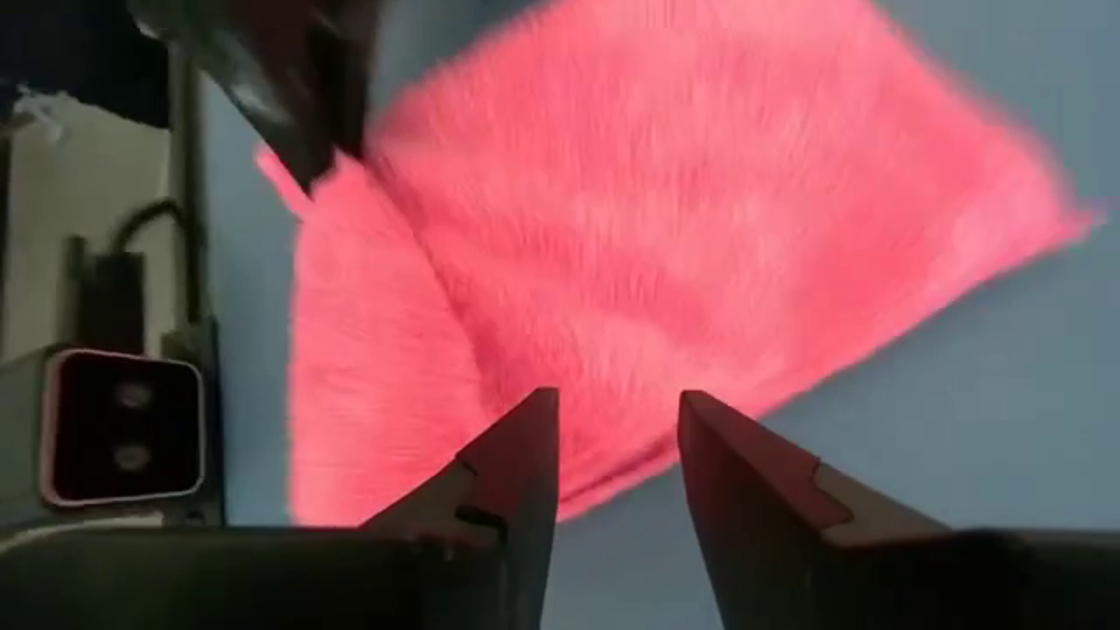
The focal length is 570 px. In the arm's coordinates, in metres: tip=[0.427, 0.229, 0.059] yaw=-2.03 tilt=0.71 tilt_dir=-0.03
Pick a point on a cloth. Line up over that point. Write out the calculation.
Cloth: at (690, 189)
Going straight down, the gripper lands at: (657, 430)
Error right in the image ≈ 0.012 m
Error up in the image ≈ 0.068 m
Image right, in the arm's axes = (cos(yaw), sin(yaw)) = (cos(-2.03), sin(-2.03)) = (-0.443, -0.896)
Image up, in the arm's axes = (-sin(yaw), cos(yaw)) = (0.896, -0.443)
Move = error right × image right + error up × image up = 0.012 × (-0.443, -0.896) + 0.068 × (0.896, -0.443) = (0.056, -0.041) m
New position = tip + move = (0.427, 0.229) + (0.056, -0.041) = (0.483, 0.188) m
Length of the move = √(0.056² + (-0.041)²) = 0.069 m
Lined up before moving (within 0.02 m)? 0.069 ≥ 0.02, so no
